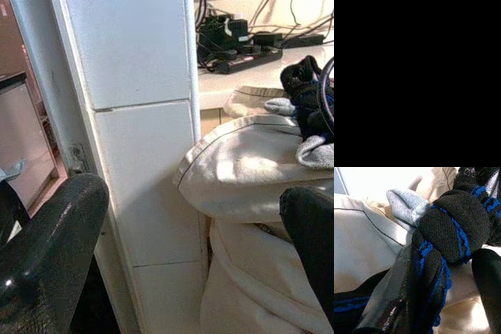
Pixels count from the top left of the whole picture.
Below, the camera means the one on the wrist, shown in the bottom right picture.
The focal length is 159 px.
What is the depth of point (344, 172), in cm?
15.8
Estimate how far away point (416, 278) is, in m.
0.073
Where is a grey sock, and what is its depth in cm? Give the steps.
Position in the image: (405, 204)
Endpoints: (395, 218), (414, 191)
Span in pixels = √((414 − 395)² + (218 − 191)²) = 33 px
True span ≈ 2.4 cm
Depth = focal length × true span / span in pixels = 159 × 2.4 / 33 = 11.6 cm
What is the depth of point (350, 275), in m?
0.097
